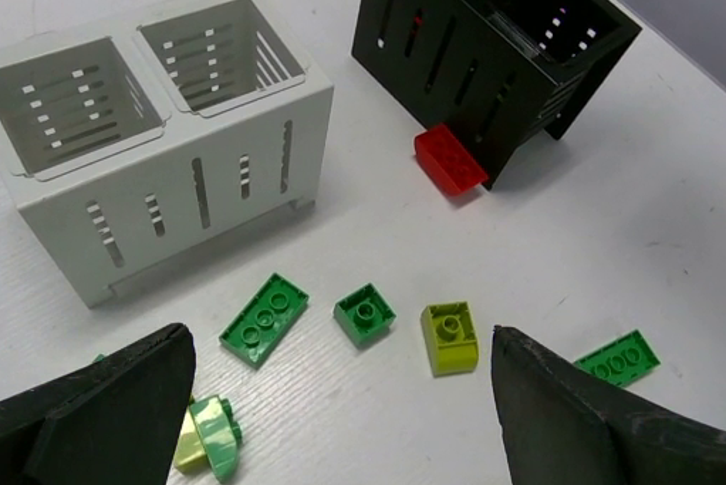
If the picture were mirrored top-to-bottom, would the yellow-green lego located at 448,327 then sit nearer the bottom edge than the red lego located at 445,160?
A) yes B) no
B) no

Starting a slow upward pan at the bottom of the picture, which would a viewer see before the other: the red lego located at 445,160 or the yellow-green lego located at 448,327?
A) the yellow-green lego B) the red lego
A) the yellow-green lego

